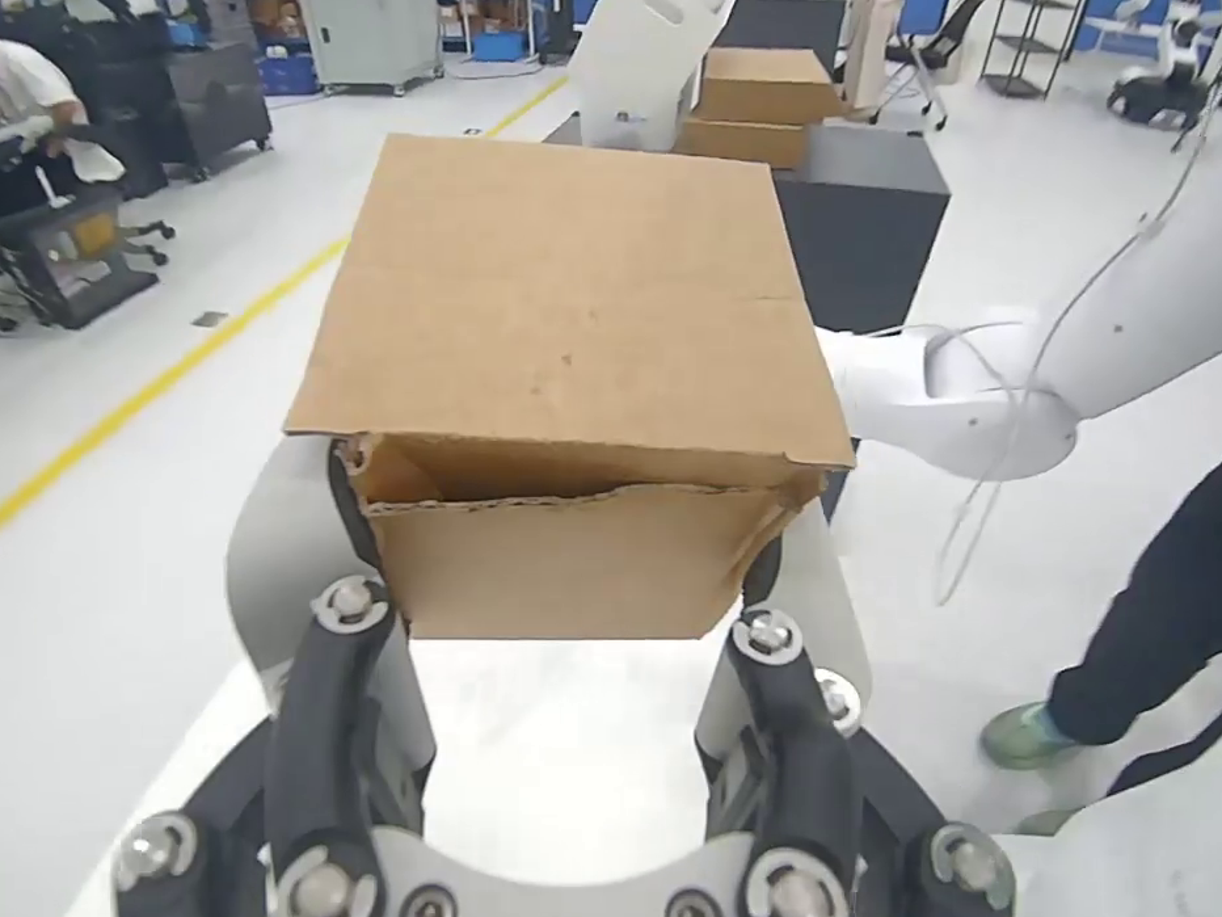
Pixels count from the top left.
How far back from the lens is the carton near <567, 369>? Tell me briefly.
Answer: The camera sees the carton near <567, 369> at a depth of 9.1 cm.
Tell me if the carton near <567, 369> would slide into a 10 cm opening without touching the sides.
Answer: Yes.
